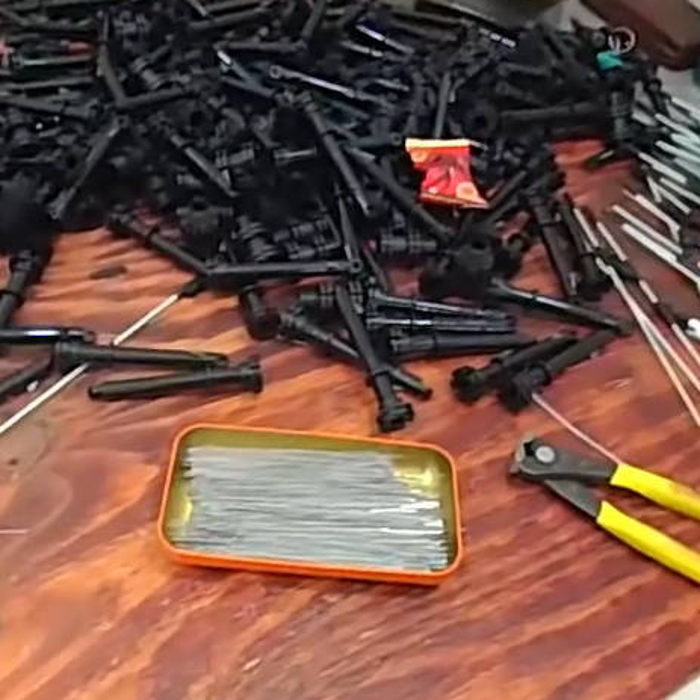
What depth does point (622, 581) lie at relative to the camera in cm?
43.4

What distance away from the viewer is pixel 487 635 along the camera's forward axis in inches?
15.97

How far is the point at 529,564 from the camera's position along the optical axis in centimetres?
43.4

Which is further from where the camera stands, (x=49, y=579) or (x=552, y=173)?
(x=552, y=173)

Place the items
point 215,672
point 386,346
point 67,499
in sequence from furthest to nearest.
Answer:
point 386,346 → point 67,499 → point 215,672

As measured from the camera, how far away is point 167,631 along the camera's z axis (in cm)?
38.6

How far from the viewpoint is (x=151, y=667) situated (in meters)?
0.374

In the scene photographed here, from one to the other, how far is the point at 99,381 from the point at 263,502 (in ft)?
0.399

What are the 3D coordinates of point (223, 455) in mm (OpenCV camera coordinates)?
(-66, 55, 441)

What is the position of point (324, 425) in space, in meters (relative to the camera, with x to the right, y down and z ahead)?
(-0.015, 0.042, 0.476)

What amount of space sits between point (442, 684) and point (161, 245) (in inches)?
12.60

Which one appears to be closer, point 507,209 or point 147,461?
point 147,461

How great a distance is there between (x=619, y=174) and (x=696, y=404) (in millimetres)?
231

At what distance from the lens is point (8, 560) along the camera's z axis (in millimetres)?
397

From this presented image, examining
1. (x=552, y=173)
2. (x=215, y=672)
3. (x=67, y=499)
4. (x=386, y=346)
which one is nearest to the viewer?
(x=215, y=672)

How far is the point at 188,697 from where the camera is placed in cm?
36.7

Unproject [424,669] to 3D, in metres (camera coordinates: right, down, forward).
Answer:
(0.033, 0.144, 0.388)

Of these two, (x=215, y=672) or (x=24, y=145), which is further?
(x=24, y=145)

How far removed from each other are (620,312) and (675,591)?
0.650 ft

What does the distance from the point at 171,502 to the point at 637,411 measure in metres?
0.275

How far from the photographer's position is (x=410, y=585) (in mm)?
413

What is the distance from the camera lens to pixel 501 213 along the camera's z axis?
2.022ft

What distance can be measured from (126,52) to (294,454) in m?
0.393
